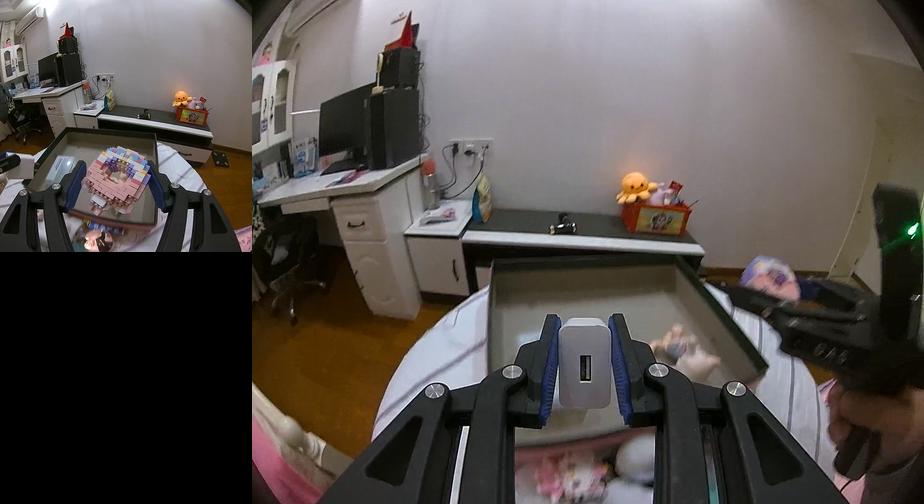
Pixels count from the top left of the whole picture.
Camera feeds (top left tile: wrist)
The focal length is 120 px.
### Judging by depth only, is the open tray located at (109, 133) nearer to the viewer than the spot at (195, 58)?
Yep

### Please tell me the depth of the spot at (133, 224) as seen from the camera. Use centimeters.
13.2 cm

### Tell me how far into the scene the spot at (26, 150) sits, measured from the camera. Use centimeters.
125.2 cm

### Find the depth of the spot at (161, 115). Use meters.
1.202 m

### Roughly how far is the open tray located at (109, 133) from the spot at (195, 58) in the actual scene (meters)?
1.204 m

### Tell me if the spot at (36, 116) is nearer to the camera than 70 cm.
Nope

